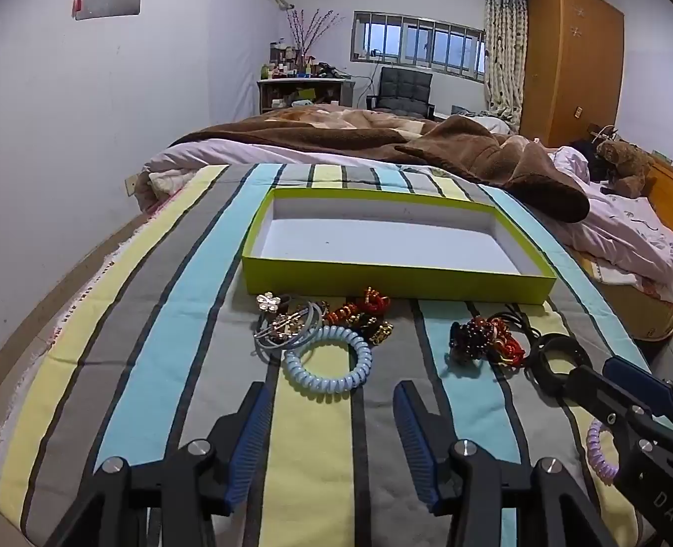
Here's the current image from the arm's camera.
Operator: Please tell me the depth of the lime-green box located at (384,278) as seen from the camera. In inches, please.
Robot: It's roughly 9.0 in from the lens.
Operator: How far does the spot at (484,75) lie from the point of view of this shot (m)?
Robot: It's roughly 2.077 m from the lens.
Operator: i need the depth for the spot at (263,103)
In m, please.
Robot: 2.309 m.
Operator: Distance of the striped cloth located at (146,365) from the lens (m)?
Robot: Approximately 0.171 m.
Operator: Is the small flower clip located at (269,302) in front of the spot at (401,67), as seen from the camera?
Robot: yes
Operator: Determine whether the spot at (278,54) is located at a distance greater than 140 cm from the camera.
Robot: yes
